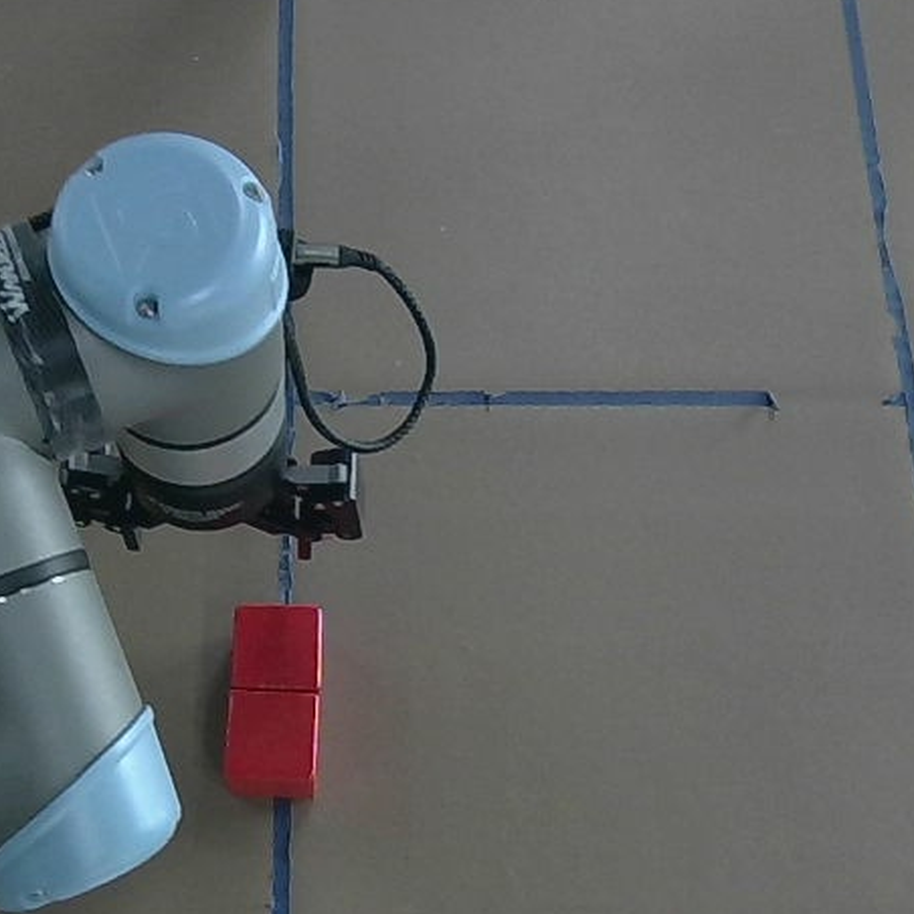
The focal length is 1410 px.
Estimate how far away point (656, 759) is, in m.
0.82
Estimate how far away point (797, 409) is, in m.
0.90
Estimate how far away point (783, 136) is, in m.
0.97
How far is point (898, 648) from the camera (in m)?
0.84
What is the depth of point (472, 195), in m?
0.95
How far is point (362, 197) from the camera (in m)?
0.95
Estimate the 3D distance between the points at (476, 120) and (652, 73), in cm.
12.9
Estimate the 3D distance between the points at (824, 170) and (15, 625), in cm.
72.9
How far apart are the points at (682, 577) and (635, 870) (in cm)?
18.1
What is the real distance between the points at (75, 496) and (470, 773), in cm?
28.7
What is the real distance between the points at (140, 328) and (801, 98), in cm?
70.0
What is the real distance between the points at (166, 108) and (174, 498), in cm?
46.9
